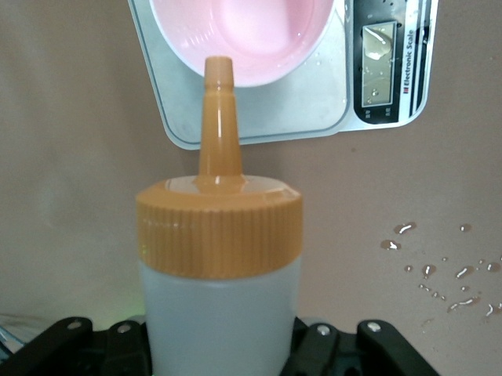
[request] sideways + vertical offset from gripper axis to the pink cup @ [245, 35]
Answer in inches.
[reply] 0.2 inches to the right and 6.1 inches up.
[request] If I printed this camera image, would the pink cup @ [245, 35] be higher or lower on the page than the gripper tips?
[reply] Higher.
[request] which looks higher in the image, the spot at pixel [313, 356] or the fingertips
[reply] The fingertips.
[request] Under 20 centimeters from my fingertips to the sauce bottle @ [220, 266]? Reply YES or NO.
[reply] YES
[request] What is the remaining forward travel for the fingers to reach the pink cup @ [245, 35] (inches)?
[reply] Approximately 2.0 inches.
